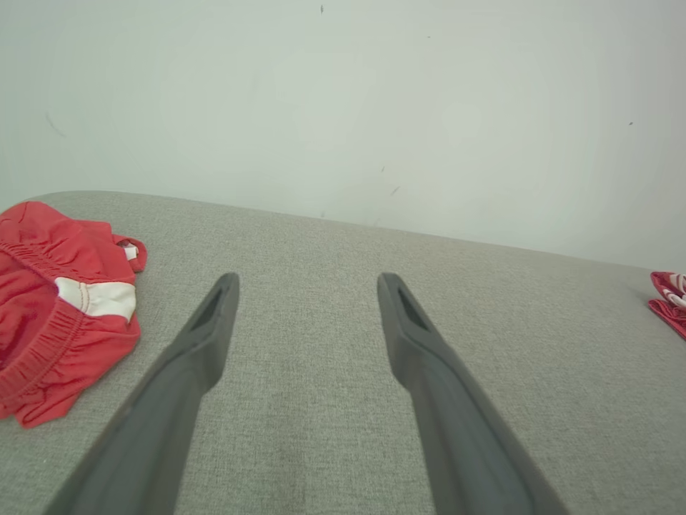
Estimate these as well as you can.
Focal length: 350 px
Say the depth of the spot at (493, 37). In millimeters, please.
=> Approximately 516 mm.
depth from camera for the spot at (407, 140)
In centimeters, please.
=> About 57.6 cm.
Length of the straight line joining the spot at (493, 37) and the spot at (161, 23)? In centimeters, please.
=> Approximately 47.4 cm.
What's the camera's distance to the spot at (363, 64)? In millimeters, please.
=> Maybe 507 mm.
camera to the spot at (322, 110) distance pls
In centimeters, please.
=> I'd estimate 53.1 cm.
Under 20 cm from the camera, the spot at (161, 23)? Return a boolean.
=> false
